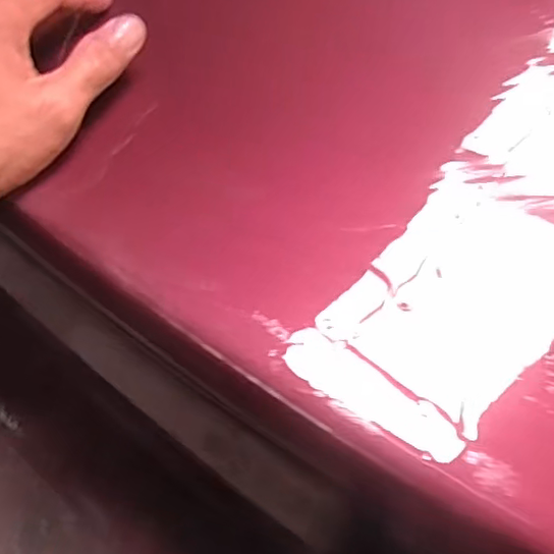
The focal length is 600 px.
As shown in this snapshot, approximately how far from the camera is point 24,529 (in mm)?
1214

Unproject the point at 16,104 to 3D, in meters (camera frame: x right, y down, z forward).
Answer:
(-0.124, -0.082, 0.282)

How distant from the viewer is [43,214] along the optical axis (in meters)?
0.305

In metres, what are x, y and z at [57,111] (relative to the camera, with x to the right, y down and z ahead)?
(-0.106, -0.080, 0.287)

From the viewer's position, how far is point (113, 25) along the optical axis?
0.312 metres

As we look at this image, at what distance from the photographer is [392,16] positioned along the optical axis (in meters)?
0.394

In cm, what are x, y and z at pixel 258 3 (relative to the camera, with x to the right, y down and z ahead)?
(-1.3, -18.4, 40.0)

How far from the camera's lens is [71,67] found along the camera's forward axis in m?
0.297

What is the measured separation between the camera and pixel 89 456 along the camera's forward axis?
0.708 metres

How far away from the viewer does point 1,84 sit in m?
0.277

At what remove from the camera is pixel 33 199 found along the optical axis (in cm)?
30.9

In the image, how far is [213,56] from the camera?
38.8 cm
